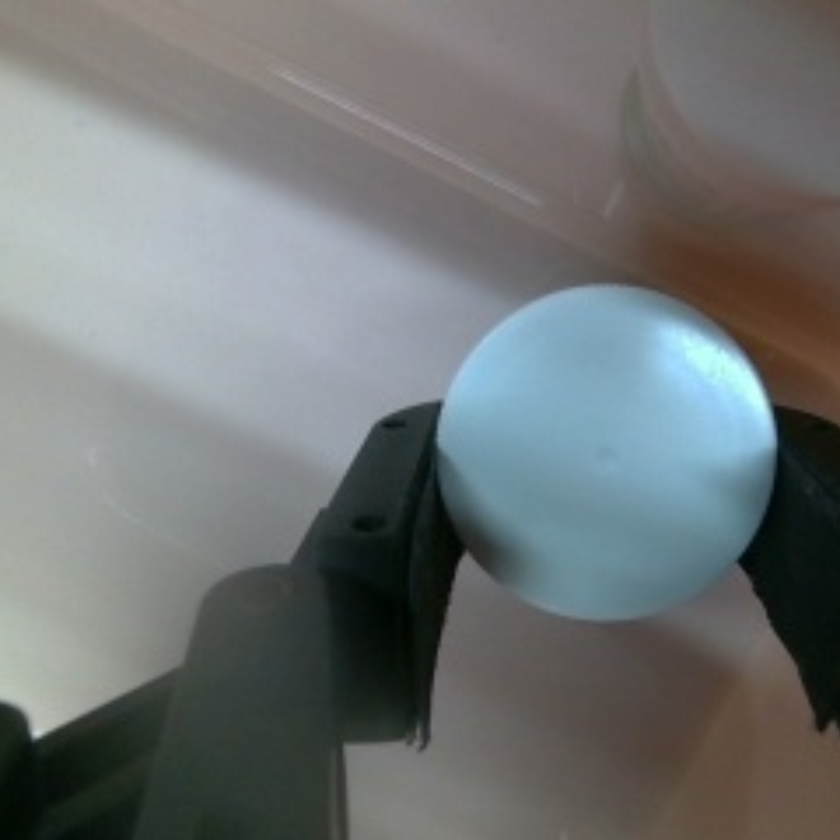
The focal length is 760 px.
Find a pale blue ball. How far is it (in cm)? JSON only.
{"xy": [603, 474], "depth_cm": 8.5}
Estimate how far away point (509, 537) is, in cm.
8.7
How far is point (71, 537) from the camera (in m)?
0.15
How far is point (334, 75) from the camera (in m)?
0.14
